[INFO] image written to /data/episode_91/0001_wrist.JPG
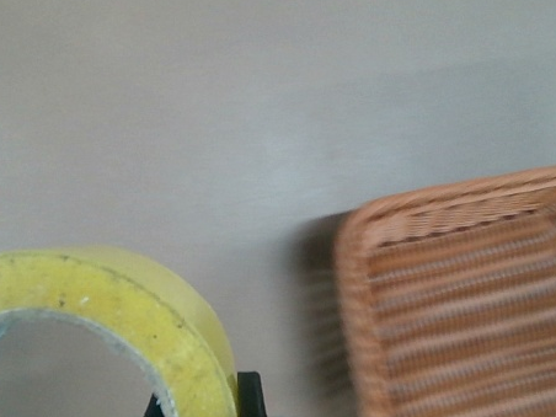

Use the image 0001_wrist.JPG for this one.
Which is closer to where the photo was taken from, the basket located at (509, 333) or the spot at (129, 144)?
The spot at (129, 144)
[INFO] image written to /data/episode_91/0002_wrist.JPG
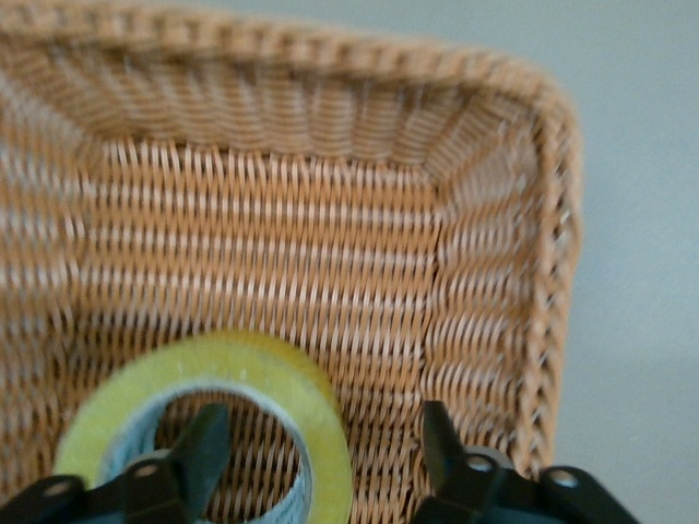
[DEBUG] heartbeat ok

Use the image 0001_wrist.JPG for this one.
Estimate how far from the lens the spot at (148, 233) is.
31.9 cm
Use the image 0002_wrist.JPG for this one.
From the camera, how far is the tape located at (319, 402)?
15.9 cm
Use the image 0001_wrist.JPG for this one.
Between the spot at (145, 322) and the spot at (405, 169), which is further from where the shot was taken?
The spot at (405, 169)
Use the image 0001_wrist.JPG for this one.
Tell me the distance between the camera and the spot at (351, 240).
29.3 cm
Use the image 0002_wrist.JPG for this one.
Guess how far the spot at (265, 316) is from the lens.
21.0 cm
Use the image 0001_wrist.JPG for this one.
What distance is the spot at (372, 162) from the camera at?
36.4 cm
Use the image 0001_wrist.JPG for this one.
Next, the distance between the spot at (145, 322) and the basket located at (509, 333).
34.8 cm
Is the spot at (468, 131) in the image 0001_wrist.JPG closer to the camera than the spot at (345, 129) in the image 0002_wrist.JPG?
No
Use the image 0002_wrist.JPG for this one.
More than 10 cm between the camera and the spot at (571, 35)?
Yes
